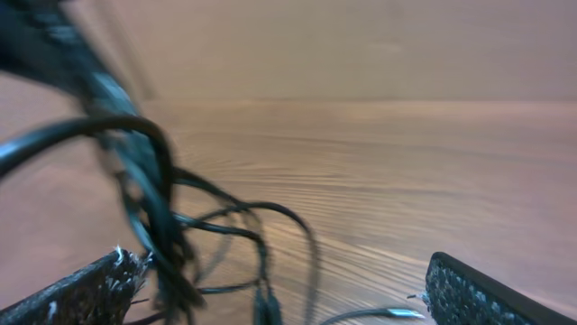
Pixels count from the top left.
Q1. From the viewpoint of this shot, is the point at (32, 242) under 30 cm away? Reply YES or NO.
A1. NO.

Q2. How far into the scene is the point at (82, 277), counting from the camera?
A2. 7.2 cm.

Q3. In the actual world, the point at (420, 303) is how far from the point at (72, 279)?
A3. 31.8 cm.

